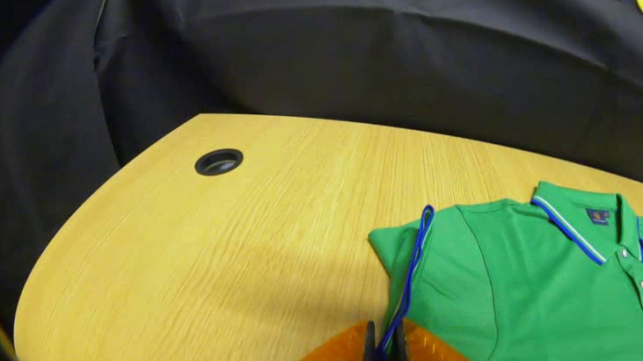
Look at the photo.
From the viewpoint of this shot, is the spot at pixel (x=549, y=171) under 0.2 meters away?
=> No
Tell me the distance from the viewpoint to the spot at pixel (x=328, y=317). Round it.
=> 14 centimeters
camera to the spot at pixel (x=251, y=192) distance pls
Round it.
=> 24 centimeters
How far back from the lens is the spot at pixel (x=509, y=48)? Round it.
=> 25 centimeters
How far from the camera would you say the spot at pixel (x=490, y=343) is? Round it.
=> 11 centimeters
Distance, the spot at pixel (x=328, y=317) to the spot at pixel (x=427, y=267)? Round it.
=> 7 centimeters
